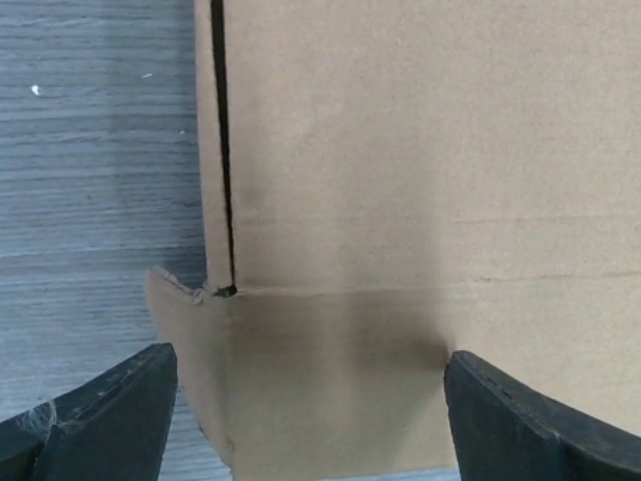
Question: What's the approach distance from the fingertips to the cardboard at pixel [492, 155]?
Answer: About 4.2 centimeters.

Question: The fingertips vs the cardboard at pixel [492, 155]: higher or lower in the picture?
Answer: In the picture, the fingertips appear lower than the cardboard at pixel [492, 155].

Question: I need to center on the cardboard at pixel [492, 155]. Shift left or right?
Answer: Pretty sure it's right.

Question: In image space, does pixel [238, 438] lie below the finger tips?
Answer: Yes.

